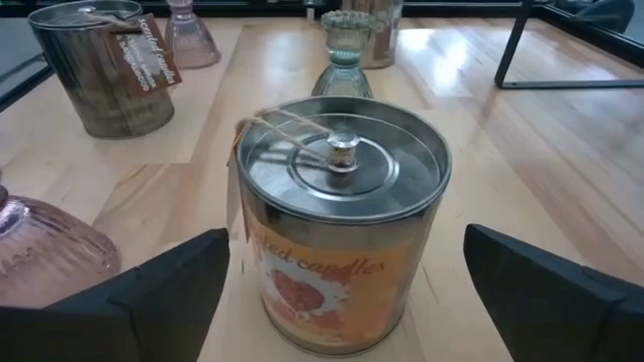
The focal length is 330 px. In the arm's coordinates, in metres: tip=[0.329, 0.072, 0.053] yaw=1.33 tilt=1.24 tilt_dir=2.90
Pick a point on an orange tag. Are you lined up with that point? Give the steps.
Orange tag: at (157, 65)
Where the gripper would land if it went straight down: (351, 239)
Error right in the image ≈ -0.133 m
Error up in the image ≈ 0.171 m
Image right, in the arm's axes = (cos(yaw), sin(yaw)) = (cos(1.33), sin(1.33)) = (0.238, 0.971)
Image up, in the arm's axes = (-sin(yaw), cos(yaw)) = (-0.971, 0.238)
Move = error right × image right + error up × image up = -0.133 × (0.238, 0.971) + 0.171 × (-0.971, 0.238) = (-0.198, -0.088) m
Goal = tip + move = (0.329, 0.072) + (-0.198, -0.088) = (0.131, -0.016) m
Distance to move = √((-0.198)² + (-0.088)²) = 0.217 m
Lined up (within 0.02 m)? 0.217 ≥ 0.02, so no
